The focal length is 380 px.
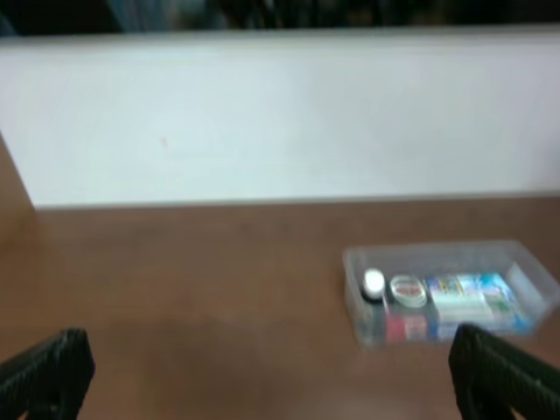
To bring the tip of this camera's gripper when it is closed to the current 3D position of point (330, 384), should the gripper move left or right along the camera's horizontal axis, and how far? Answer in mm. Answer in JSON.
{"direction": "right", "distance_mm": 80}

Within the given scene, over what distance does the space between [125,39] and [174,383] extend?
61.4cm

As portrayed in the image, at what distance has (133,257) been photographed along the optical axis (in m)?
0.785

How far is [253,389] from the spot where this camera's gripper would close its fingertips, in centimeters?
51.5

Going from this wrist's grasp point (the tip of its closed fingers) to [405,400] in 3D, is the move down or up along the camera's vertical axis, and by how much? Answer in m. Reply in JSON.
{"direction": "down", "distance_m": 0.238}

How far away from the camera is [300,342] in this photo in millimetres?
621

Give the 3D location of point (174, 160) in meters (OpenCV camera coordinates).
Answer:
(-0.239, -0.112, 0.846)

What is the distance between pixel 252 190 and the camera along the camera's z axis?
907mm

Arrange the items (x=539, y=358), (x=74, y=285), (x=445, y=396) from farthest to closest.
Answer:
(x=74, y=285)
(x=539, y=358)
(x=445, y=396)

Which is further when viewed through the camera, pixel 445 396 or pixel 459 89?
pixel 459 89

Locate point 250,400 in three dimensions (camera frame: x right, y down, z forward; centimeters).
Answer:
(-4.3, 27.4, 54.0)

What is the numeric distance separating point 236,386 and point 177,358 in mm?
107

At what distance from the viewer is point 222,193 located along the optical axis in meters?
0.907

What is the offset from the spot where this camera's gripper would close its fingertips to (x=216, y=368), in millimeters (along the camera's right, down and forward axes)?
(-94, 211, 487)

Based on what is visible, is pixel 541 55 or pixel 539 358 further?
pixel 541 55

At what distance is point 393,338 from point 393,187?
42.0 cm

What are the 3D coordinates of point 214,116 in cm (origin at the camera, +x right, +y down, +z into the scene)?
(-13.9, -19.7, 79.1)

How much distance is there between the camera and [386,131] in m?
0.842

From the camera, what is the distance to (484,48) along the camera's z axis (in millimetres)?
761

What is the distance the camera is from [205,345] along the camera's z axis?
2.009 ft

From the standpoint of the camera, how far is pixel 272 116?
0.799 meters

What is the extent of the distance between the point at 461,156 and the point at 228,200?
0.559 m

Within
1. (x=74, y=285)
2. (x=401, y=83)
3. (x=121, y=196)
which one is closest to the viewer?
(x=74, y=285)

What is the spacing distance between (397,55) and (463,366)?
76.4 centimetres

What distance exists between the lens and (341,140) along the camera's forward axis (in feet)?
2.772

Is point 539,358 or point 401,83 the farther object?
point 401,83

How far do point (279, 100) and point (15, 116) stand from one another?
0.555 meters
